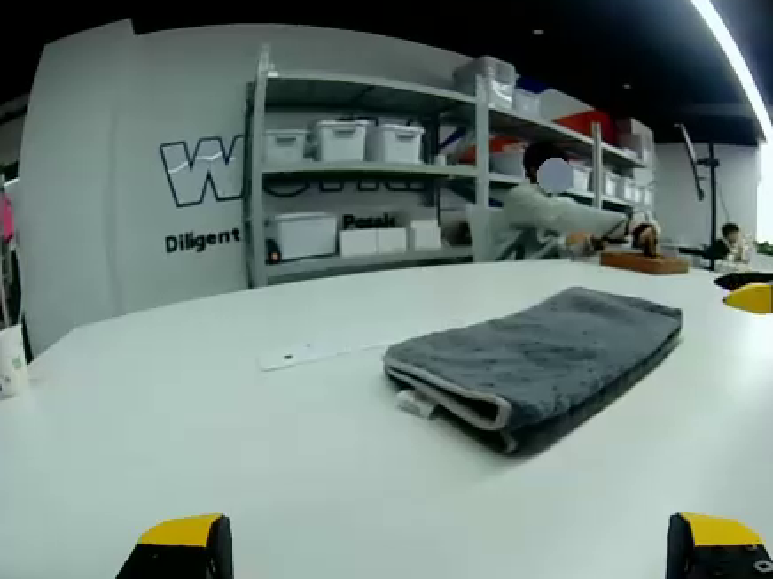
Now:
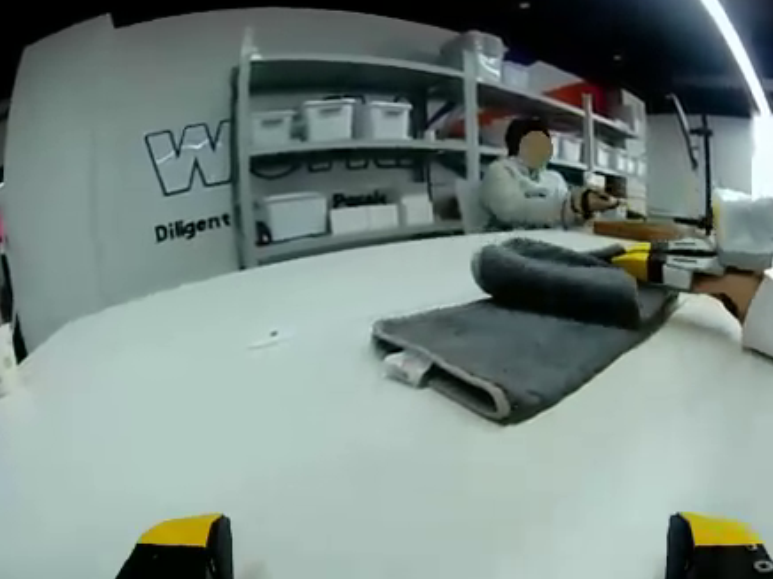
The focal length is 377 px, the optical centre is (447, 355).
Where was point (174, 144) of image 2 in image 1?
[188, 155]
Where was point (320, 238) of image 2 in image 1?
[328, 258]
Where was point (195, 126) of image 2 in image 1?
[210, 139]
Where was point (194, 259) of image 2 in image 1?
[203, 272]
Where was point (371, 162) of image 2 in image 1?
[382, 184]
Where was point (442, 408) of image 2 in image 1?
[450, 437]
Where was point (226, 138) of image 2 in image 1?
[239, 154]
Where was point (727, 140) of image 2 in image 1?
[733, 170]
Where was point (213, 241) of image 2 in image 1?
[223, 256]
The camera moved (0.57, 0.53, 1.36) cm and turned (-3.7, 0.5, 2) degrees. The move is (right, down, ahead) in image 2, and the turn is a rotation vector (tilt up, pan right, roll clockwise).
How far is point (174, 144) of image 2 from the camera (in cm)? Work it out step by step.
Same point in image 1: (188, 155)
Lens distortion: too large to triangulate
Depth ≈ 164.0 cm
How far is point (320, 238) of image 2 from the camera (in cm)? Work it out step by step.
Same point in image 1: (328, 258)
Lens distortion: too large to triangulate
Depth ≈ 202.4 cm
